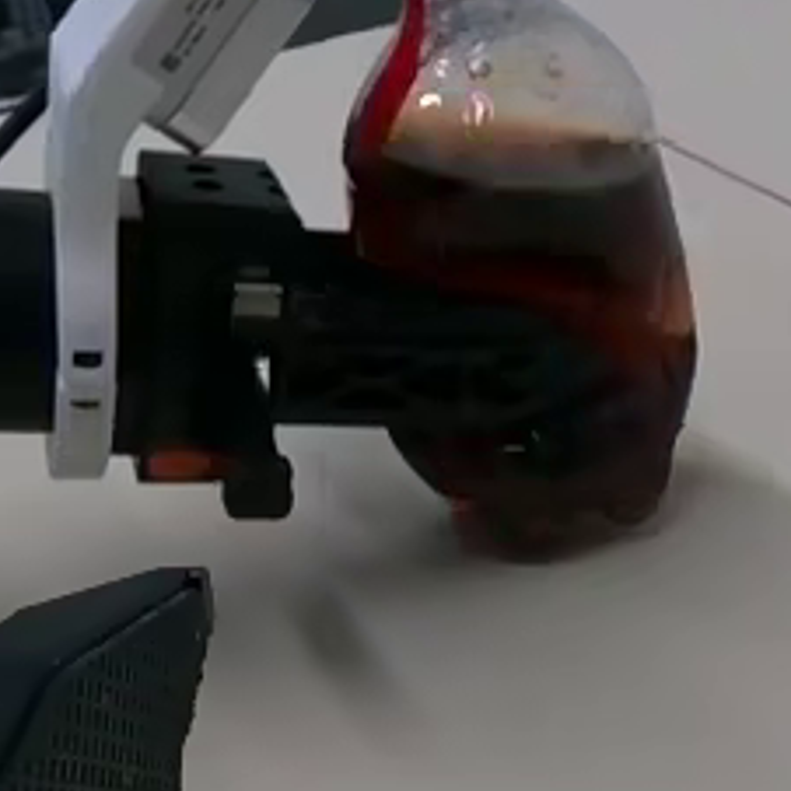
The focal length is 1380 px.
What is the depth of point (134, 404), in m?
0.280
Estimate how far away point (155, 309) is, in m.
0.272
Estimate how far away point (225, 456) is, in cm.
29.1
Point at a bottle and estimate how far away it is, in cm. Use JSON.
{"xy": [505, 180], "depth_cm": 28.3}
